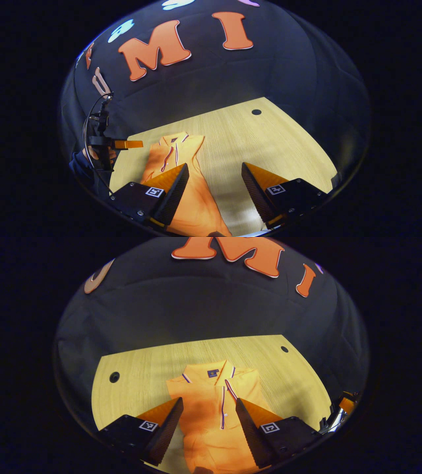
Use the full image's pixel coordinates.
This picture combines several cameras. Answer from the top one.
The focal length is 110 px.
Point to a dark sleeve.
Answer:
(79,166)

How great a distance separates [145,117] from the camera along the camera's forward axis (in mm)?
597

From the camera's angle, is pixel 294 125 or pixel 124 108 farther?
pixel 124 108

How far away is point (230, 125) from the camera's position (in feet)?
1.640

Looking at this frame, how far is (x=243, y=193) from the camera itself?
0.731 feet

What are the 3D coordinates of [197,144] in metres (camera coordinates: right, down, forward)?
(-0.063, 0.116, 0.449)

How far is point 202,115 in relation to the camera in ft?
2.123

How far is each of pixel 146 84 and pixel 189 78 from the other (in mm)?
236

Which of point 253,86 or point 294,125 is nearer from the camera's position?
point 294,125

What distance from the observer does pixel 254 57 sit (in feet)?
1.355

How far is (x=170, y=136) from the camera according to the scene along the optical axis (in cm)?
54.5

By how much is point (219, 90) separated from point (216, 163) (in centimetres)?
41.1

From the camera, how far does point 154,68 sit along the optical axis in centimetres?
39.1

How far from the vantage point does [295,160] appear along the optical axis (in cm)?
24.6

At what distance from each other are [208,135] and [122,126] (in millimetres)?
687

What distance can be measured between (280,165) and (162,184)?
33.3cm

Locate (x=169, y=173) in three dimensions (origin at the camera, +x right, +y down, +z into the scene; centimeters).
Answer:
(-5.3, 7.5, 10.9)

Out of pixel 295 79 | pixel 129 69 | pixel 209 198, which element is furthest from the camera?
pixel 295 79
